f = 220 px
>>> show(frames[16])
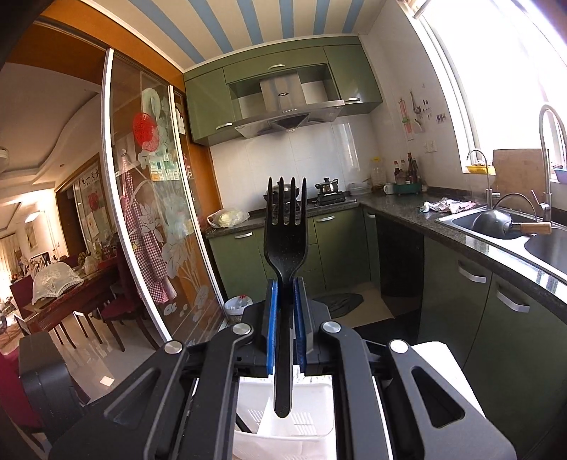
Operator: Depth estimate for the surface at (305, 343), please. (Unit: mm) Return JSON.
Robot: {"result_mm": 71}
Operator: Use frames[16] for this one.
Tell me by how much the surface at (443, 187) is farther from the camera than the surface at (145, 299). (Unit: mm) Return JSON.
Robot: {"result_mm": 290}
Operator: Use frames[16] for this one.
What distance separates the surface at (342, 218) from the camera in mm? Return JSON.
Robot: {"result_mm": 1641}
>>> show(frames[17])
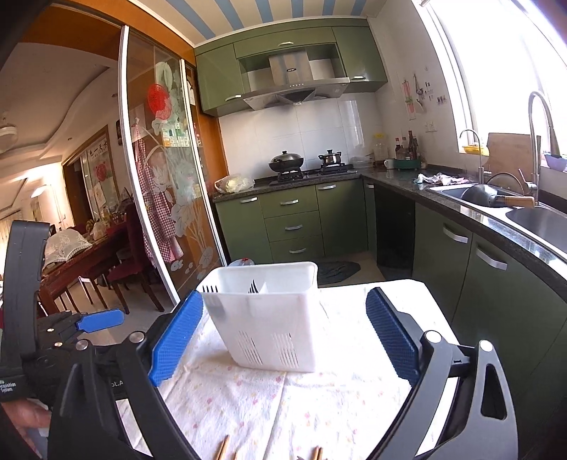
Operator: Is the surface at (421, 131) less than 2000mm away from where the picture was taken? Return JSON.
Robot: {"result": true}
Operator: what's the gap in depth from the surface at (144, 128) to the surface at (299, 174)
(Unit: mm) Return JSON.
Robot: {"result_mm": 928}
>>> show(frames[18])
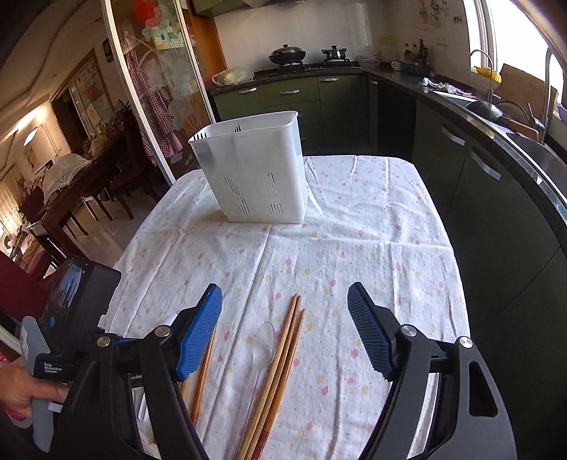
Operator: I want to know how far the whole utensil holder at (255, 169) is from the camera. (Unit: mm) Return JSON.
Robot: {"result_mm": 269}
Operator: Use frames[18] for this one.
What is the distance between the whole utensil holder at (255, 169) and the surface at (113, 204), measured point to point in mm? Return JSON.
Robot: {"result_mm": 2973}
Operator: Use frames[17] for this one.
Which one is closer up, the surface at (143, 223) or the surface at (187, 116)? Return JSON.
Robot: {"result": "surface at (143, 223)"}
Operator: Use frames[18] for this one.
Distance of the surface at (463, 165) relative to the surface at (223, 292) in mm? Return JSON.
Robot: {"result_mm": 709}
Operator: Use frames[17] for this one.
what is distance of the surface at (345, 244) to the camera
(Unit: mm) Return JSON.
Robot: {"result_mm": 1891}
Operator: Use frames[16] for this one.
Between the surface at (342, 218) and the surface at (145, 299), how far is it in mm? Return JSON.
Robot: {"result_mm": 1435}
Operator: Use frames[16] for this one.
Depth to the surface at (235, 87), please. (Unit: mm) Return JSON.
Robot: {"result_mm": 1675}
